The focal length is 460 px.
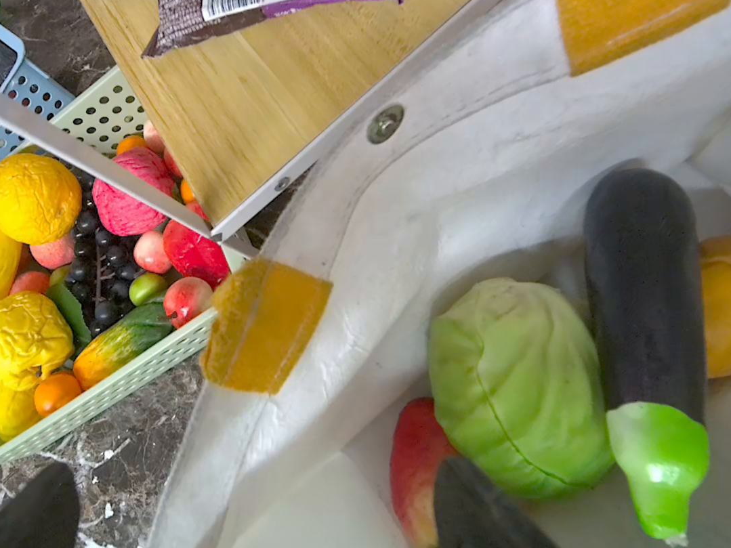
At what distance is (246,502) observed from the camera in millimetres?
158

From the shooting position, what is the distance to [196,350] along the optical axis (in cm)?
34.3

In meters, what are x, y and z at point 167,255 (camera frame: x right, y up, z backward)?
(-0.151, 0.013, -0.325)

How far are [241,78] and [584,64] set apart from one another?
0.132 metres

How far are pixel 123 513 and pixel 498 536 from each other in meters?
0.367

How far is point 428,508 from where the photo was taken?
26.5 centimetres

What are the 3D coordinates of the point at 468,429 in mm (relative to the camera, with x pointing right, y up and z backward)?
(44, -66, -237)

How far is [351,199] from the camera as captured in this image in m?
0.153

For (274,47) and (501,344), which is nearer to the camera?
(274,47)

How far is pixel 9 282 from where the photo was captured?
1.121ft

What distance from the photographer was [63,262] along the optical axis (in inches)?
14.28

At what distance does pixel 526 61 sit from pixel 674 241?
5.09 inches

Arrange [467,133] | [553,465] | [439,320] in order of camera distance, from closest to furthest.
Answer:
1. [467,133]
2. [553,465]
3. [439,320]

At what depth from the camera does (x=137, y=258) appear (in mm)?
340

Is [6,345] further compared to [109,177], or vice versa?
[6,345]

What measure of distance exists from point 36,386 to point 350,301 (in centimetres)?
31.1

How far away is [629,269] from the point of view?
0.237m

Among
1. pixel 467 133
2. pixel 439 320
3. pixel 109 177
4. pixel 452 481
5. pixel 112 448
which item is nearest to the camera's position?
pixel 452 481

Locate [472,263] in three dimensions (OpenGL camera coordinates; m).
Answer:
(0.056, 0.007, -0.276)

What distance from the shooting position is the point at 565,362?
23.1cm

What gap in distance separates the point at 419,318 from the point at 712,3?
174 millimetres

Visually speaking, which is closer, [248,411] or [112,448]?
[248,411]

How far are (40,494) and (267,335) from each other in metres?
0.071
